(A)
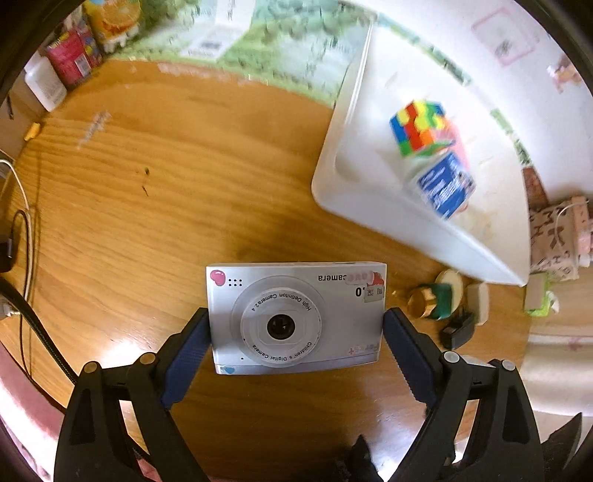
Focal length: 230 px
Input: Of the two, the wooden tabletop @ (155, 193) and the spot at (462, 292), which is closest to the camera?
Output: wooden tabletop @ (155, 193)
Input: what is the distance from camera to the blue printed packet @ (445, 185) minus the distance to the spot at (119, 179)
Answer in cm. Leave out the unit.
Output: 4.5
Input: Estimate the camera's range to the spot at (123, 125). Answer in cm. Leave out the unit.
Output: 16.1
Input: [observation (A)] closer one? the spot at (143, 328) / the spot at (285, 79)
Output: spot at (143, 328)
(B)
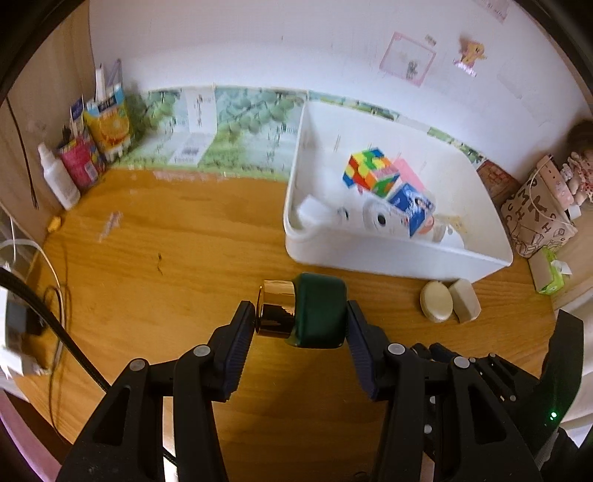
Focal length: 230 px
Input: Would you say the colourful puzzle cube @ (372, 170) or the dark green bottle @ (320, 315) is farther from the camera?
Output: colourful puzzle cube
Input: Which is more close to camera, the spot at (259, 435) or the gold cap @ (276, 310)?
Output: gold cap @ (276, 310)
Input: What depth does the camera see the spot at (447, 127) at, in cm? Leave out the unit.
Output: 29.6
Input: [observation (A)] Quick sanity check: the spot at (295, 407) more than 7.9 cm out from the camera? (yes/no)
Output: Yes.
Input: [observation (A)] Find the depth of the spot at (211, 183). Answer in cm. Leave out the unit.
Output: 18.1
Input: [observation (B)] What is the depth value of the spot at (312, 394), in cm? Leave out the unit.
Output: 18.8
